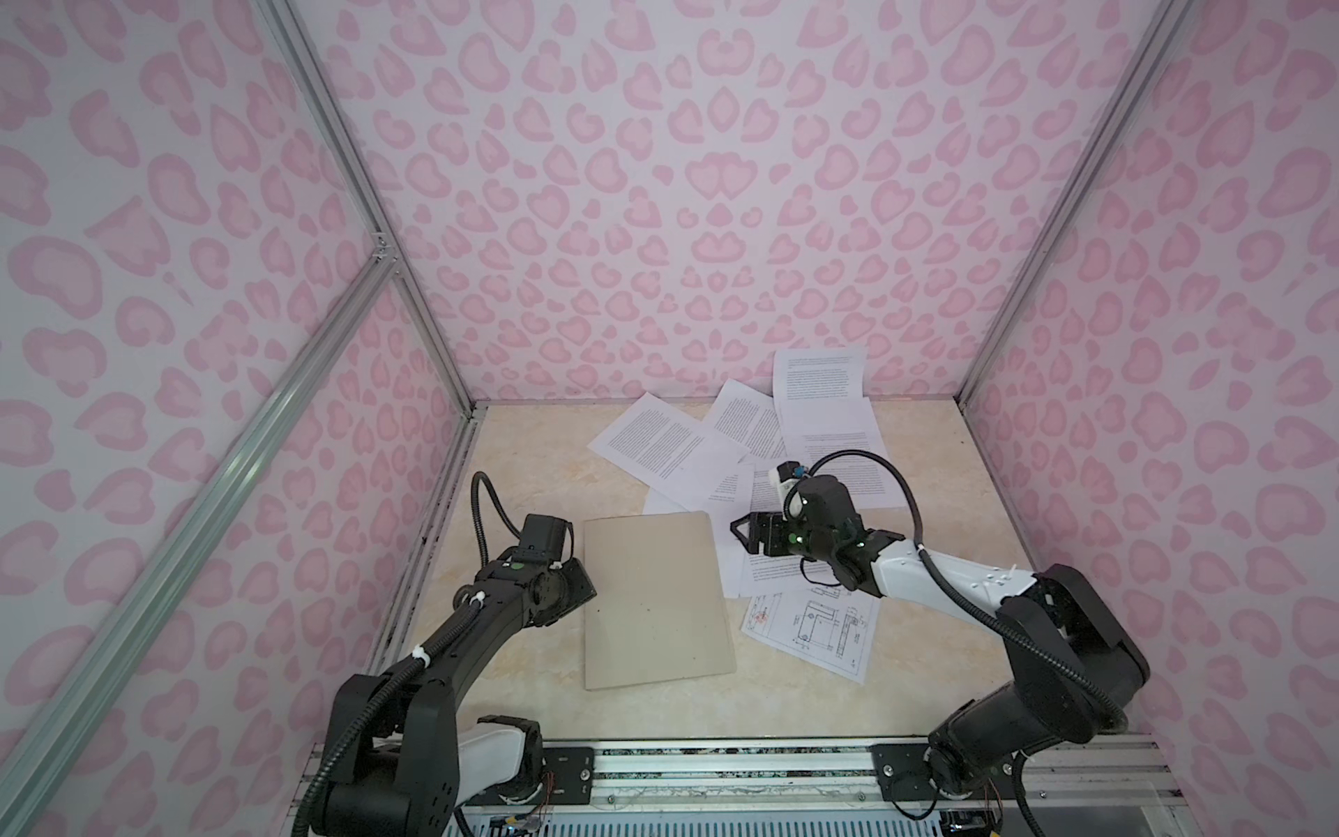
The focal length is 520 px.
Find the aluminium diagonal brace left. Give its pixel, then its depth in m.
(127, 593), 0.519 m
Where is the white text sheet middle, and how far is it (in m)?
(737, 401), 1.234 m
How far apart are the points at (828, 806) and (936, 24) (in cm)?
110.8
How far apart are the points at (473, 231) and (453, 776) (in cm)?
86.3
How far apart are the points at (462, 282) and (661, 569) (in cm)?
68.0
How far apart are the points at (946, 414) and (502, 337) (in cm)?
102.2
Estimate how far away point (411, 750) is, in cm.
41.2
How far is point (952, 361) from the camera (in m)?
1.186
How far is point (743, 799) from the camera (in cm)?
73.3
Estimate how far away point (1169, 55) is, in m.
0.724
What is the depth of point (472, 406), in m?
1.255
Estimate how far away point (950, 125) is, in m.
0.825
